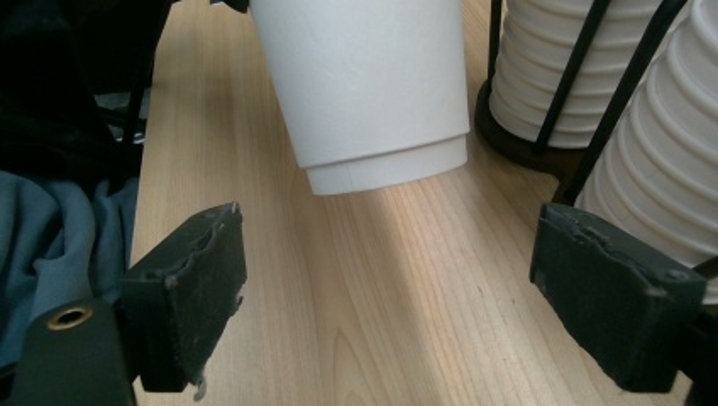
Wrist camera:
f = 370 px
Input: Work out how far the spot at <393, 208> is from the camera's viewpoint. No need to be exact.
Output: Its depth is about 24 cm.
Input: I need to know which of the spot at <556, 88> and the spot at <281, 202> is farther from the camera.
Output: The spot at <281, 202>, by depth.
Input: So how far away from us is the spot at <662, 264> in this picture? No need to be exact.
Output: I'd say 6 cm.
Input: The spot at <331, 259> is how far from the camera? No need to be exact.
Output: The spot at <331, 259> sits about 22 cm away.
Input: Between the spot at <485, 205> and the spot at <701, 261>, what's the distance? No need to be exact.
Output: The distance is about 11 cm.
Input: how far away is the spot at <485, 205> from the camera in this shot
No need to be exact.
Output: The camera is 23 cm from the spot at <485, 205>.
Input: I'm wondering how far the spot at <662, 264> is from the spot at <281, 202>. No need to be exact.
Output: Straight line: 22 cm.
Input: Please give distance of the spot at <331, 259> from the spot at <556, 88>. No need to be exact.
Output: About 16 cm, straight-line.
